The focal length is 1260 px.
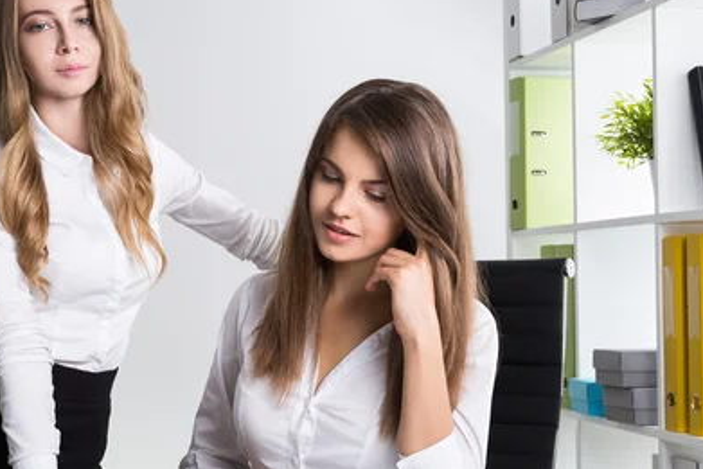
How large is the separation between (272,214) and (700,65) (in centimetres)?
155

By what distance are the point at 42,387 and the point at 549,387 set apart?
2.77ft

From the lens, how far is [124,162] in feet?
6.81

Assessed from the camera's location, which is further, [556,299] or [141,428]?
[141,428]

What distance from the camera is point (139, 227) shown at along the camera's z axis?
207 centimetres

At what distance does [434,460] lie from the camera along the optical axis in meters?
1.72

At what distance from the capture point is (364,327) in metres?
1.94

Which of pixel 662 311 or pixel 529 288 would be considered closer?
pixel 529 288

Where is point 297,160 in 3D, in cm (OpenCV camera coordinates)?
(-17, -24, 403)

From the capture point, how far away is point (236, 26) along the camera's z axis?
398 cm

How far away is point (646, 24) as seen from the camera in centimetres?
296

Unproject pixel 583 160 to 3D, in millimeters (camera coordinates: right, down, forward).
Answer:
(582, -185, 3208)

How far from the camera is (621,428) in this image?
295 cm

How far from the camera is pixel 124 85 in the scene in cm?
208

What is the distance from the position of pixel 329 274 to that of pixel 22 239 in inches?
19.1

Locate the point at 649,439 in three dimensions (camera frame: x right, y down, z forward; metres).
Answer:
(0.77, 0.53, 3.30)

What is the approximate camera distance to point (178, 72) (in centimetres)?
394

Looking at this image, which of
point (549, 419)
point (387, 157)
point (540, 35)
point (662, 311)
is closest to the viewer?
point (387, 157)

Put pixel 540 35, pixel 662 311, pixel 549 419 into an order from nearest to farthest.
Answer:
pixel 549 419 → pixel 662 311 → pixel 540 35

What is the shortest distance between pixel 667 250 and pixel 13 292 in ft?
4.80

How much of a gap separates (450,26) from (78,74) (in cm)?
234

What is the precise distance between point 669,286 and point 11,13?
151 centimetres
